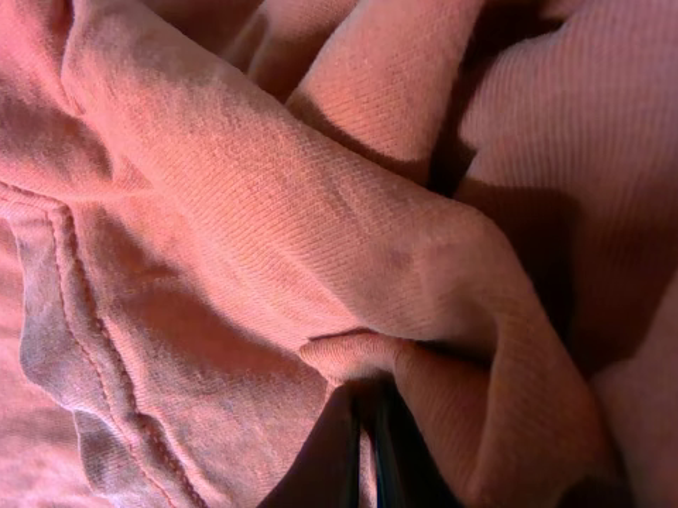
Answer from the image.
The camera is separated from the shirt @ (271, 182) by 3 inches.
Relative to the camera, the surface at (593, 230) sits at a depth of 3 inches.
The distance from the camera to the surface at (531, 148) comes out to 3 inches.
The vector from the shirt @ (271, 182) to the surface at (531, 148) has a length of 2 inches.
